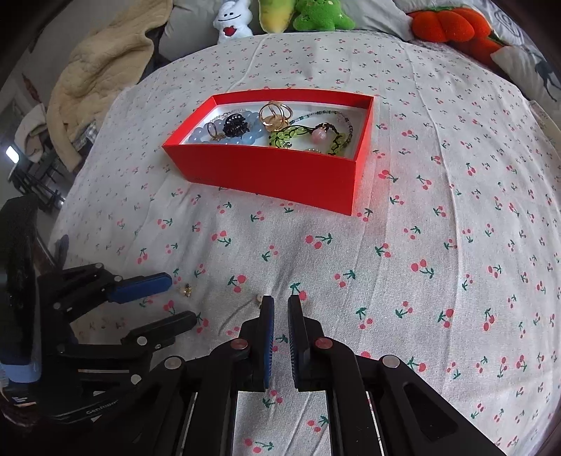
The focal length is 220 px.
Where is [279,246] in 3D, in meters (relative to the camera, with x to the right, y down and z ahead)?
(-0.001, 0.000, 0.161)

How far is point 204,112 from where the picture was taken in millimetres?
197

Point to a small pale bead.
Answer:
[259, 298]

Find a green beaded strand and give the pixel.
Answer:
(290, 134)

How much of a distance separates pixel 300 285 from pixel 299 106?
0.523 ft

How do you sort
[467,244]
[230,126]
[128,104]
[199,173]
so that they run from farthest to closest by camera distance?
[128,104]
[199,173]
[230,126]
[467,244]

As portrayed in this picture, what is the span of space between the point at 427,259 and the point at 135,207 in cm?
29.5

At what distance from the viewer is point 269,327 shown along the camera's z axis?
3.71 inches

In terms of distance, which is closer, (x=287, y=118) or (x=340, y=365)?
(x=340, y=365)

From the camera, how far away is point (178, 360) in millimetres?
67

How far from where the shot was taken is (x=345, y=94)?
0.146m

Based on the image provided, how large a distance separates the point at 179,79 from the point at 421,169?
1.690ft

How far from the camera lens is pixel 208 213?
0.188 metres

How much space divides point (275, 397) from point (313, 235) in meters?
0.115

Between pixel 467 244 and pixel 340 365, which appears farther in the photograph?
pixel 467 244

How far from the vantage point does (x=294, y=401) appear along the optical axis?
0.107 metres

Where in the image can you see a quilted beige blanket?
[101,74]

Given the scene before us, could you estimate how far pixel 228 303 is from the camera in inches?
5.89

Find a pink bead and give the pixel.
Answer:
[319,134]

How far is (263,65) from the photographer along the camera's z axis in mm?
291

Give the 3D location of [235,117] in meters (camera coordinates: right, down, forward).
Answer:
(-0.041, -0.113, 0.161)
